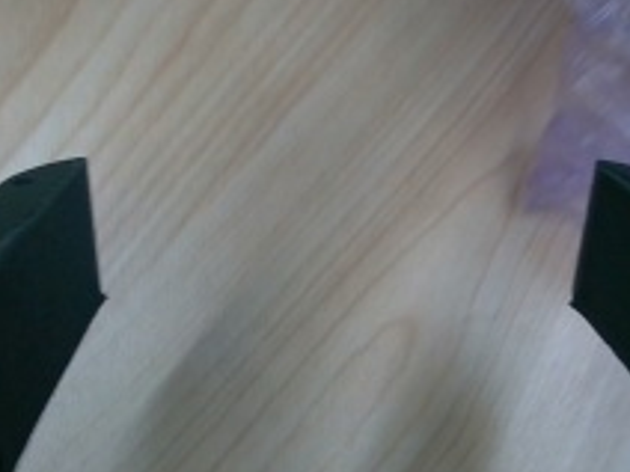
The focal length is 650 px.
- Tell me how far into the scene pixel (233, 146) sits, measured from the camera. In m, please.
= 0.144
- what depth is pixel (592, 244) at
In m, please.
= 0.098
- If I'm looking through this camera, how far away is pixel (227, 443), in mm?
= 119
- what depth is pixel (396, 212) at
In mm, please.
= 140
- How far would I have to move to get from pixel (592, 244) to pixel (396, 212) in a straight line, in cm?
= 4.9
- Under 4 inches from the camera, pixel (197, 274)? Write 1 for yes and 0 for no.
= 0
